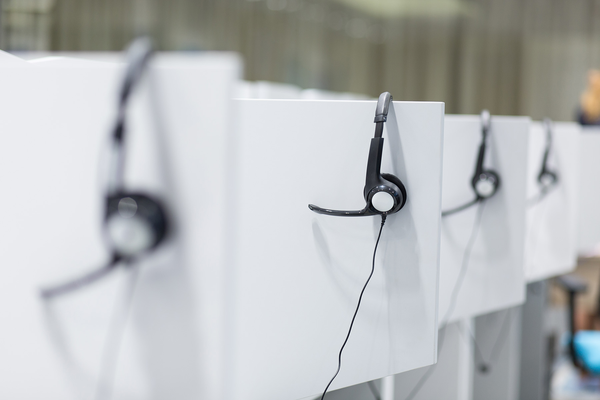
how long is the black headset near (120, 203)
(Unit: cm) Round it. -> 23
How about the silver ear cup center near (129, 234), does it exceed 2 centimetres across? Reply YES or NO. -> YES
How far is the headset ear cup near (398, 185) located from the black headset near (120, 203) in cm? Round it. -> 37
Find the distance between the silver ear cup center near (129, 234) and the camera. (Unit: cm) Round it. -> 73
If I'm looking through this camera, how far away is the headset ear cup near (398, 185) in cm? Round it. -> 96
